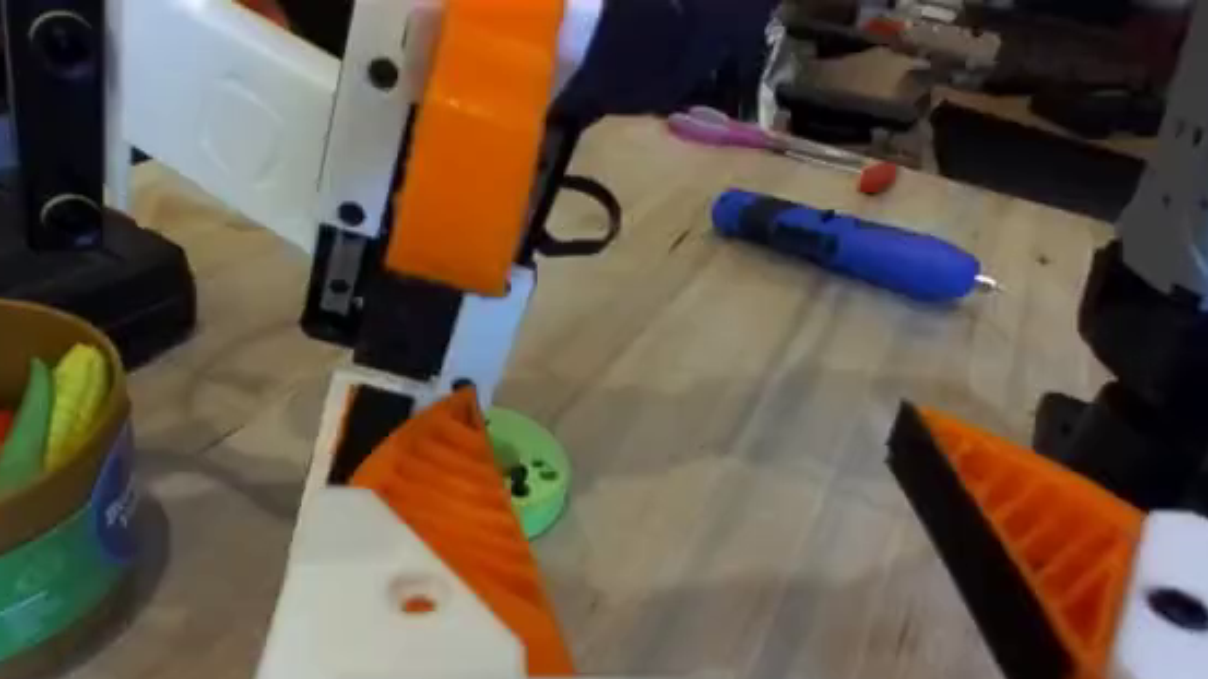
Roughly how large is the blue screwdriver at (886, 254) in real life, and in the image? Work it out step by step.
Actual span: about 22.8 cm
Edge pixels: (718, 199), (992, 289)
Apparent span = sqrt((992 - 718)^2 + (289 - 199)^2) = 288 px
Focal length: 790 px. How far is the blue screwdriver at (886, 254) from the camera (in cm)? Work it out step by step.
Distance = focal length * actual span / apparent span = 790 * 22.8 / 288 = 62.5 cm
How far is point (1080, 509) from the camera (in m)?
0.13
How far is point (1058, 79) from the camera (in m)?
1.82
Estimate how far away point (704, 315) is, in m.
0.57
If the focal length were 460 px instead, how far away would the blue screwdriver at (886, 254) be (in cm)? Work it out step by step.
Distance = focal length * actual span / apparent span = 460 * 22.8 / 288 = 36.4 cm
